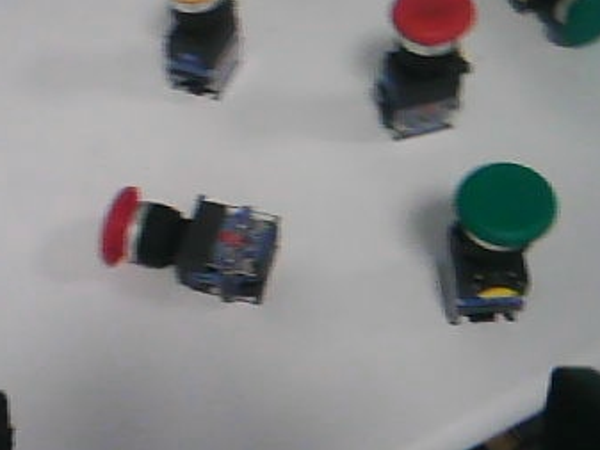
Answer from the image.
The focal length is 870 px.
would the green button seen at (502, 203) be more than 2 cm across
Write 1 for yes and 0 for no. -> 1
How far do you reckon the green button seen at (502, 203) is from the red cap seen at (431, 13)? -> 11.0 cm
Which one's nearer, the green button seen at (502, 203) or the red cap seen at (431, 13)? -> The green button
